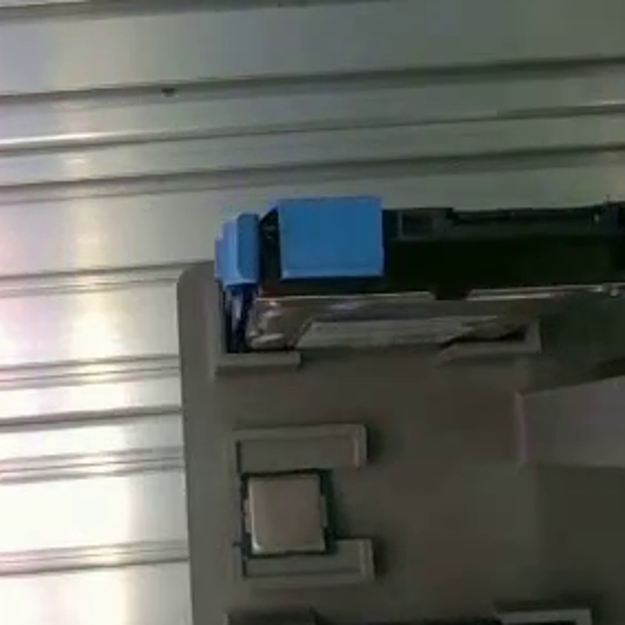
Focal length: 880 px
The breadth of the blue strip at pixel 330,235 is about 2.6 cm.
